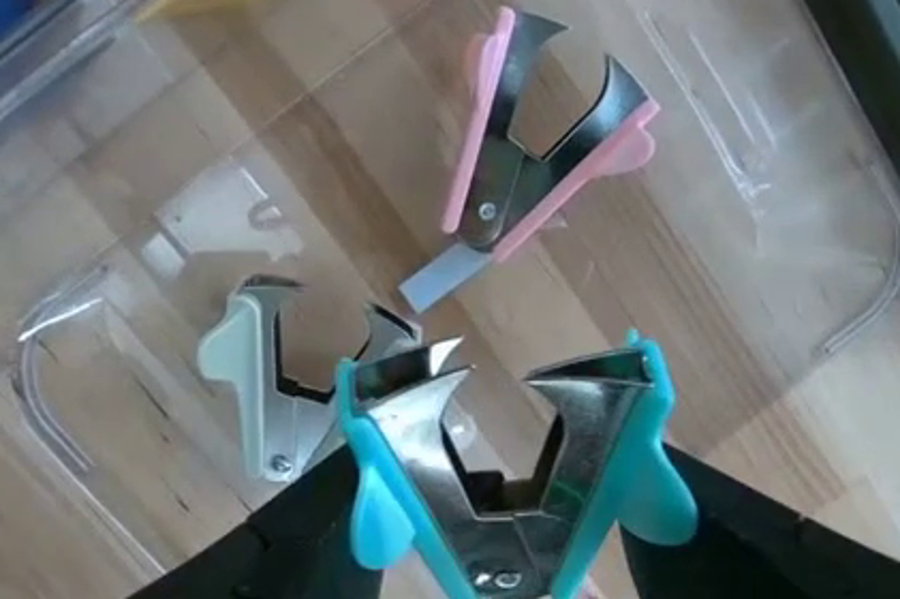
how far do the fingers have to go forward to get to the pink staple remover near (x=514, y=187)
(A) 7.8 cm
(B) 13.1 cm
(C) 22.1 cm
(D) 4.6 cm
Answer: A
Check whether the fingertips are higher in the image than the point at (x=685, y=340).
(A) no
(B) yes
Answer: A
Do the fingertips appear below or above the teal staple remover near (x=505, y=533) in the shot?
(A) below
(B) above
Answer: B
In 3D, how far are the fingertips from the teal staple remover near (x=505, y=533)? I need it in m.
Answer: 0.017 m
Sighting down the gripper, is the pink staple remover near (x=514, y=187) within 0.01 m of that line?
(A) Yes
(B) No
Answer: B
